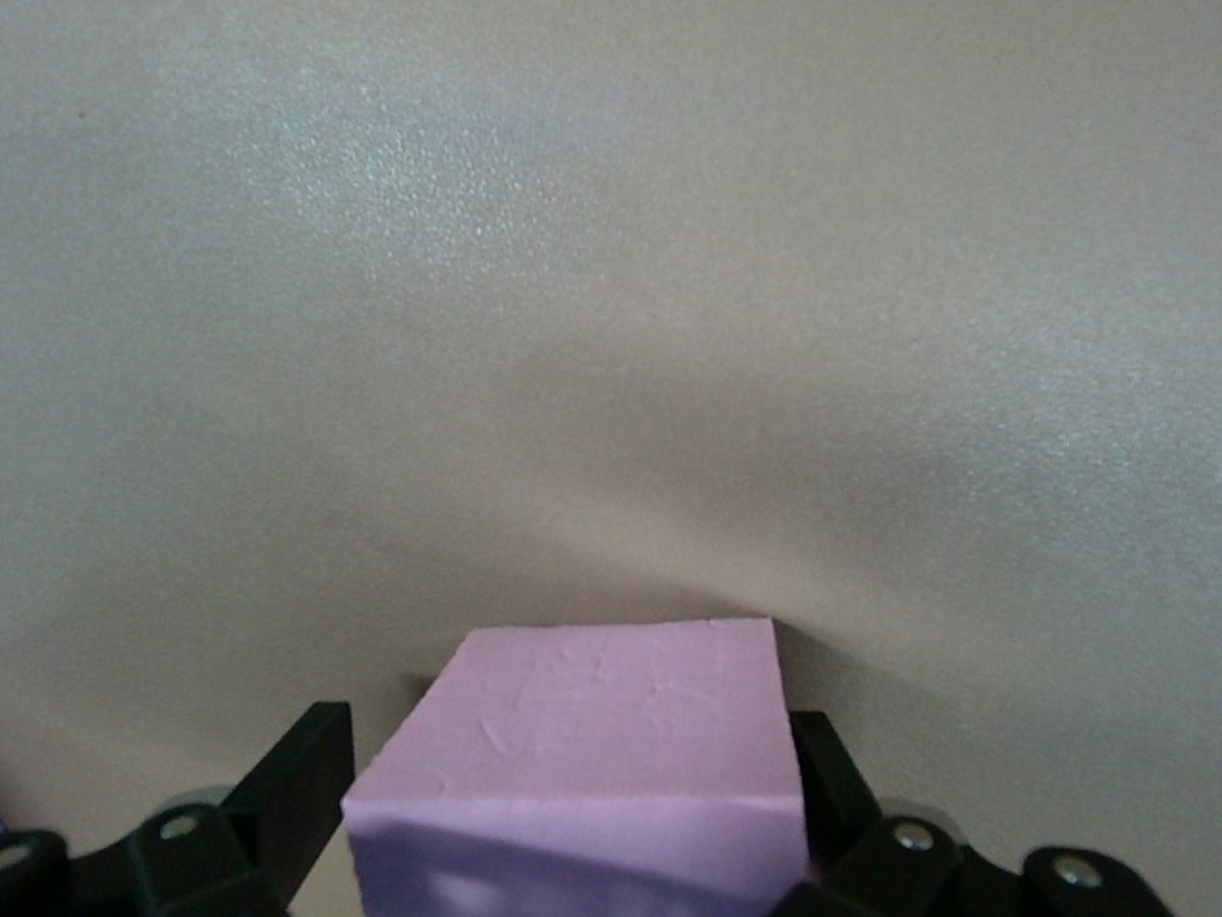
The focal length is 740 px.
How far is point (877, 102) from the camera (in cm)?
13.0
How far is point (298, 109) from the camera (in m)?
0.14
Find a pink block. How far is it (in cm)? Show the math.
Location: (592, 772)
Edge pixels: (356, 782), (795, 766)
Span in pixels = √((795 - 356)² + (782 - 766)²) = 439 px
Physical span ≈ 6.5 cm
Depth = focal length · physical span / span in pixels = 740 · 6.5 / 439 = 11.0 cm
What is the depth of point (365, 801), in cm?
10.6
